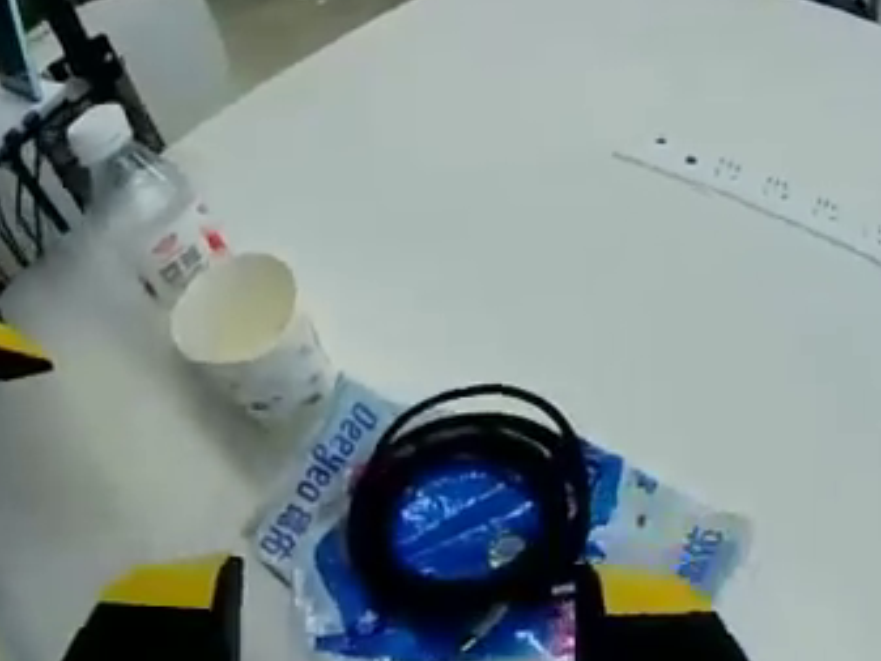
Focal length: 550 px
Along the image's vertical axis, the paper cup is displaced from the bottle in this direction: down.
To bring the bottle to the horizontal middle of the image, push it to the right.
